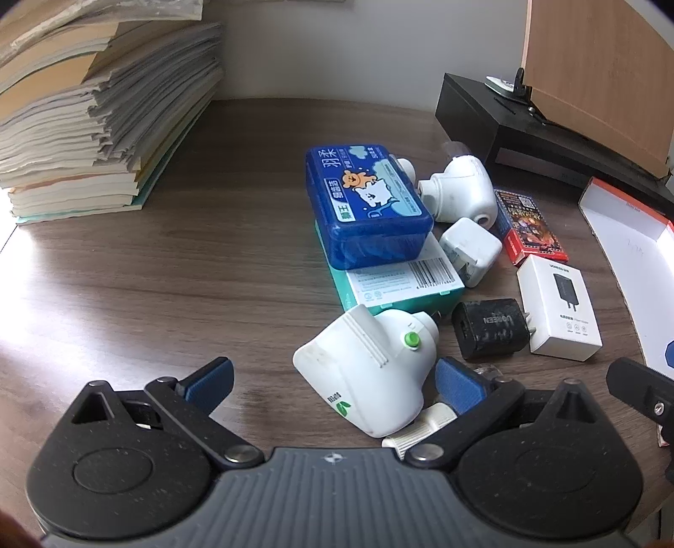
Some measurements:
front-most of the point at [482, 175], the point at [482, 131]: point at [482, 175]
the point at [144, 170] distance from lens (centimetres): 23
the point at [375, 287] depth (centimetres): 17
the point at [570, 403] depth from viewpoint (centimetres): 8
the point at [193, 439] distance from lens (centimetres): 6
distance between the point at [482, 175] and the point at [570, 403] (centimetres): 20
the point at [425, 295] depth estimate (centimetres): 17
